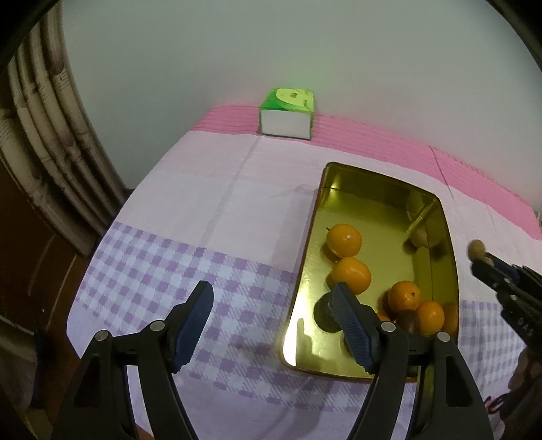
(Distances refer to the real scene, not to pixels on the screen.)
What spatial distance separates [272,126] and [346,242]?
0.857 feet

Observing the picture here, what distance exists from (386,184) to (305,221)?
124 millimetres

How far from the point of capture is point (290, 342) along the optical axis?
0.573 feet

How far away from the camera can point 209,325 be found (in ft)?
0.601

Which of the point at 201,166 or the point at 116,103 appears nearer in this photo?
the point at 201,166

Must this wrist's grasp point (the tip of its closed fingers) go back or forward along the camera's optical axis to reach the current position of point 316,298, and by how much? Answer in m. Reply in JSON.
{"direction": "forward", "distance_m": 0.070}

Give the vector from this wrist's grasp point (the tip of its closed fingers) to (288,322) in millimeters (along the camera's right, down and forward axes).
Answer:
(13, 35, 14)

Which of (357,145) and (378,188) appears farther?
(357,145)

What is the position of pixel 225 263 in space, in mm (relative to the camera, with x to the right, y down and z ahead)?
(-51, 37, 221)

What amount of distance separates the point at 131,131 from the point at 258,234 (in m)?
0.706

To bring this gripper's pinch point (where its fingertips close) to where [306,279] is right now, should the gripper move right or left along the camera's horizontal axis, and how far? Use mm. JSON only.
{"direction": "right", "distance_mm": 37}

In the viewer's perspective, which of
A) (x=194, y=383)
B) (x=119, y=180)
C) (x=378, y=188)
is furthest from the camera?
(x=119, y=180)

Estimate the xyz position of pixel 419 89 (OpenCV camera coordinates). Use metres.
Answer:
(0.324, -0.305, 0.291)

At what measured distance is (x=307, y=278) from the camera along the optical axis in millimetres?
212

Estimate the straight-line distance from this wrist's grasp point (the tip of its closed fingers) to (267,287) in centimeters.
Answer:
8.0

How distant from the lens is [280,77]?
14.72 inches

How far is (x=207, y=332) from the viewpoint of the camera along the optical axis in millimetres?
179

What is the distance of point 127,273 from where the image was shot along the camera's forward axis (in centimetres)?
21.0

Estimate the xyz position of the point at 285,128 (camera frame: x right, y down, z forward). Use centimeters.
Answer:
(2.4, -18.5, 35.0)

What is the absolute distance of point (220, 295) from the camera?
0.200 metres

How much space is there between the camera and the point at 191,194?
280 millimetres

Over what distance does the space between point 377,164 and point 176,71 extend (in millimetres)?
530

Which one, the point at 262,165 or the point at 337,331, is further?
the point at 262,165

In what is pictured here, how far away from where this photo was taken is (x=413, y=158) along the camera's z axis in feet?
1.148

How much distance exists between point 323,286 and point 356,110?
1.328 feet

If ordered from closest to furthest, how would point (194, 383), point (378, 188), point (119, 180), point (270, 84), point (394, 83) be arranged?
point (194, 383) → point (378, 188) → point (394, 83) → point (270, 84) → point (119, 180)

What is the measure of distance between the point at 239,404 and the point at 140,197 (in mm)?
309
